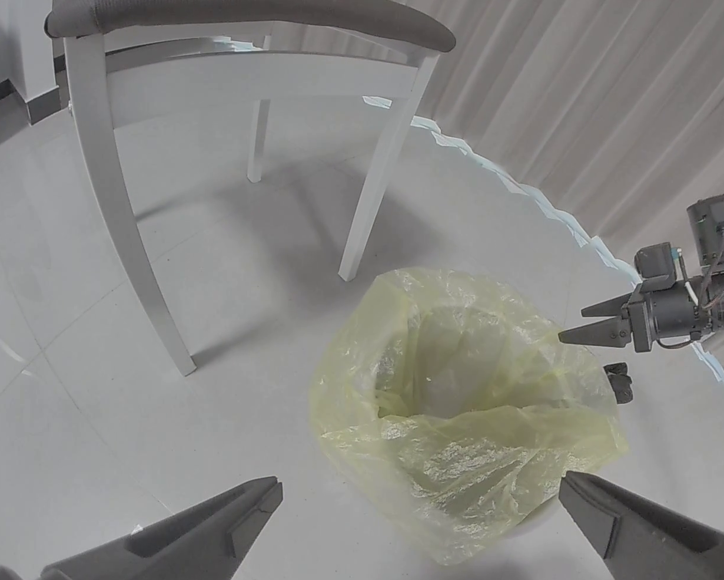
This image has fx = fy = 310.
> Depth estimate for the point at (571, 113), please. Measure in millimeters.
Around 923 millimeters
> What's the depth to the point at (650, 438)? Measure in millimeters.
Around 537 millimeters
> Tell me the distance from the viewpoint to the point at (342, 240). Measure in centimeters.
Around 68.3 centimeters
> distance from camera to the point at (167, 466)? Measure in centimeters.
Around 33.5 centimeters
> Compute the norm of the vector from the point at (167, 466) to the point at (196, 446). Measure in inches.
Around 1.9 inches
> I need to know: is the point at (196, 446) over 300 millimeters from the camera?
Yes
